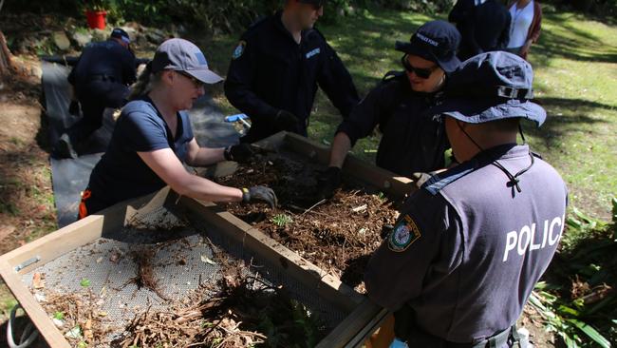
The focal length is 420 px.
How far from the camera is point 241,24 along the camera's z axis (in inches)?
429

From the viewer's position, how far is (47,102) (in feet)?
19.6

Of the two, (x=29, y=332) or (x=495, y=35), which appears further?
(x=495, y=35)

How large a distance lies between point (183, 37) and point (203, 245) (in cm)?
860

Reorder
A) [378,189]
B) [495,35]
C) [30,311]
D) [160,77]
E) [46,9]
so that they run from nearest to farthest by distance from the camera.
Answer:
1. [30,311]
2. [160,77]
3. [378,189]
4. [495,35]
5. [46,9]

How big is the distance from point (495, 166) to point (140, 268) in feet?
5.05

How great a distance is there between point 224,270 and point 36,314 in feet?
2.42

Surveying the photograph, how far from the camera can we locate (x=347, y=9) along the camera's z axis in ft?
44.2

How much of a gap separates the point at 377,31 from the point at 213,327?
467 inches

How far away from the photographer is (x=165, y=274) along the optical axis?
1.93 meters

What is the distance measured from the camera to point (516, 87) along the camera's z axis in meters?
1.33

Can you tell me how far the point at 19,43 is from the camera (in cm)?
721

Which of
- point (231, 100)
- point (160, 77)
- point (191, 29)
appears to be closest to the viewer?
point (160, 77)

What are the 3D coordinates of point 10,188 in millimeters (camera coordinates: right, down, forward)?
(-3146, 156, 4480)

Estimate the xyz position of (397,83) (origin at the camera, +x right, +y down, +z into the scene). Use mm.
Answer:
(586, -598, 2797)

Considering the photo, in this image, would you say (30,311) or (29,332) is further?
(29,332)

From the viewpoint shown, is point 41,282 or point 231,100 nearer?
point 41,282

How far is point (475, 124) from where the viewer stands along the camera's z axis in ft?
4.58

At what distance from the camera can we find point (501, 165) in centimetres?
138

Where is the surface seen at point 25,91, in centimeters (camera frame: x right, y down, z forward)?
(-416, -121, 622)

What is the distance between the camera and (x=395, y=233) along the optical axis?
147cm

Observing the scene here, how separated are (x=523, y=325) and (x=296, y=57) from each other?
2.84m

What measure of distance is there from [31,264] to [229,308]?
901 mm
